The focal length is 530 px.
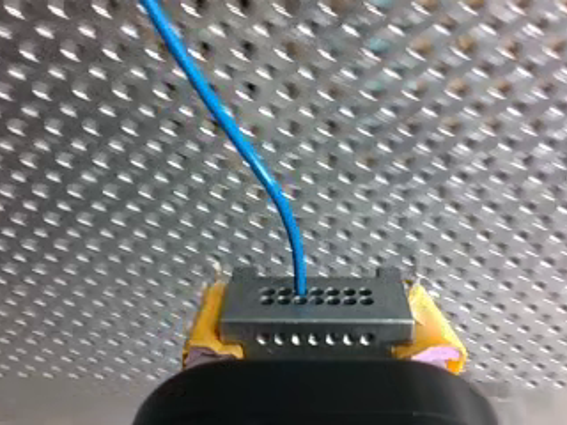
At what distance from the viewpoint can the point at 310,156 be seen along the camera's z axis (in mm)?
282

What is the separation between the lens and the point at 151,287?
0.351 meters

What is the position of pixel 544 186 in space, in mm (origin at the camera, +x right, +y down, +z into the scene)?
(139, -14, 280)

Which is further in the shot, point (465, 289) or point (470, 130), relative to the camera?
point (465, 289)

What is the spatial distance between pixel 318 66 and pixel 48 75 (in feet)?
0.429

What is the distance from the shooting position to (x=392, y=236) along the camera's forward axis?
0.309 meters

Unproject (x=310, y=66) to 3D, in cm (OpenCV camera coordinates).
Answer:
(1.3, -6.9, 25.4)

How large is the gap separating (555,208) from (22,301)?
34.1 cm

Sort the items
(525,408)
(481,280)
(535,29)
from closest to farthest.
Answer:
1. (535,29)
2. (481,280)
3. (525,408)

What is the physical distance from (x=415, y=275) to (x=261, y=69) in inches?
6.20

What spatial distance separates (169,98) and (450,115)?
0.140 m

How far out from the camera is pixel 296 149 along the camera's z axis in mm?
280

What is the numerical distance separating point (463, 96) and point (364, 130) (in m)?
0.050

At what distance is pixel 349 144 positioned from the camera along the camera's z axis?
0.910 feet

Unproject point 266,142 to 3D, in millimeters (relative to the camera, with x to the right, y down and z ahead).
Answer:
(-9, -37, 280)

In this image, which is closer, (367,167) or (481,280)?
(367,167)

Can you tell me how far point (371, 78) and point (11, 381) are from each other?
1.198 feet

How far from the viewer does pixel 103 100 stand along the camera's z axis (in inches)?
10.77

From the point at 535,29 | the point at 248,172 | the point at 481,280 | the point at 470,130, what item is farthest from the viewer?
the point at 481,280

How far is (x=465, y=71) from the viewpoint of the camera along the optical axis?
0.812 feet

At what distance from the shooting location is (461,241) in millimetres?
307

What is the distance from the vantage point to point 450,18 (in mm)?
234

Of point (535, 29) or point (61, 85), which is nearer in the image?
point (535, 29)
